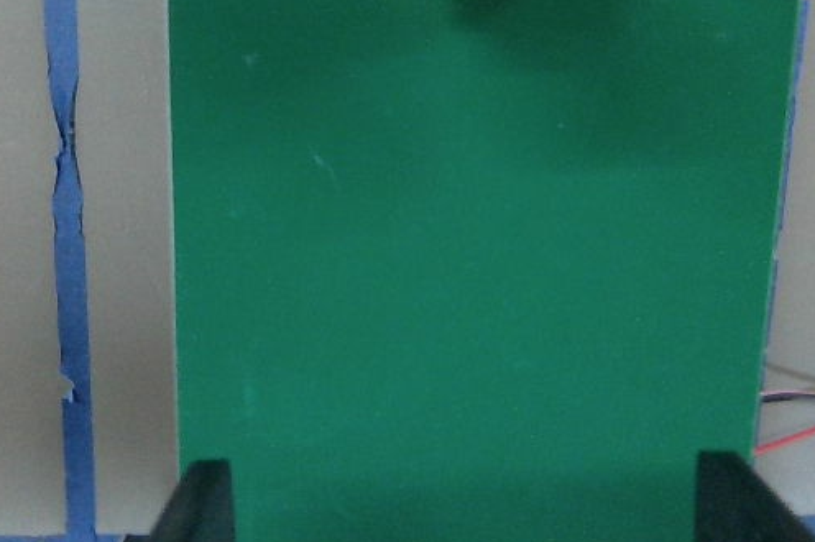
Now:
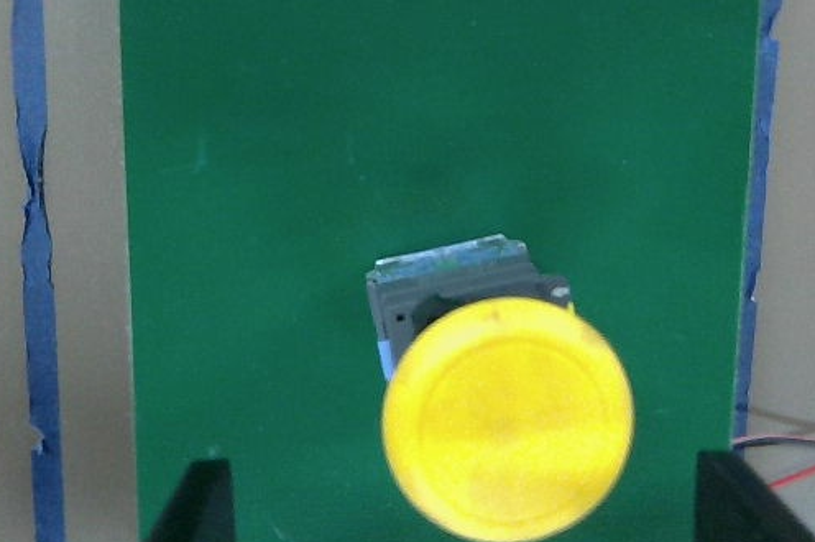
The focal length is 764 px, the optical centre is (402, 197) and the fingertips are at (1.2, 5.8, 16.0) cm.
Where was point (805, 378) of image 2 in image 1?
out of view
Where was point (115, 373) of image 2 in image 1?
[147, 324]
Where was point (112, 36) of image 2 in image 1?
out of view
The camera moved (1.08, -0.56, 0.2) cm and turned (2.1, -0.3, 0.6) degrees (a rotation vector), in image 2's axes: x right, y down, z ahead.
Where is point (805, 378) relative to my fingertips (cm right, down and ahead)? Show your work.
Same point in image 1: out of view, so can't triangulate
Depth ≈ 26.9 cm
Right of the camera = (x - centre x) * depth / focal length = (805 - 402) * 26.9 / 764 = 14.2 cm
Down from the camera = (y - centre y) * depth / focal length = (378 - 197) * 26.9 / 764 = 6.4 cm
Offset = (right, down, depth) - fingertips = (14.2, 6.4, 26.9) - (1.2, 5.8, 16.0) = (13.0, 0.6, 10.9) cm
Between the fingers? no
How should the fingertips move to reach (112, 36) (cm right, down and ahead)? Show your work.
Same point in image 1: out of view, so can't triangulate
Depth ≈ 24.0 cm
Right of the camera = (x - centre x) * depth / focal length = (112 - 402) * 24.0 / 764 = -9.1 cm
Down from the camera = (y - centre y) * depth / focal length = (36 - 197) * 24.0 / 764 = -5.1 cm
Offset = (right, down, depth) - fingertips = (-9.1, -5.1, 24.0) - (1.2, 5.8, 16.0) = (-10.3, -10.9, 8.0) cm
Between the fingers? no
